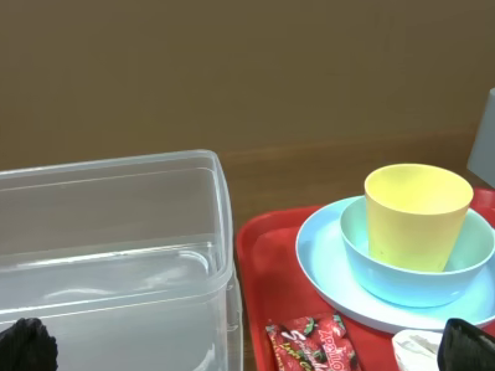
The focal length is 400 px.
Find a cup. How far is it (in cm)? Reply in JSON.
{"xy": [418, 195], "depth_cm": 32.3}
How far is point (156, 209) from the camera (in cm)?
39.4
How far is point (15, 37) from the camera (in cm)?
52.4
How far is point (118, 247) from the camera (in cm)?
41.3
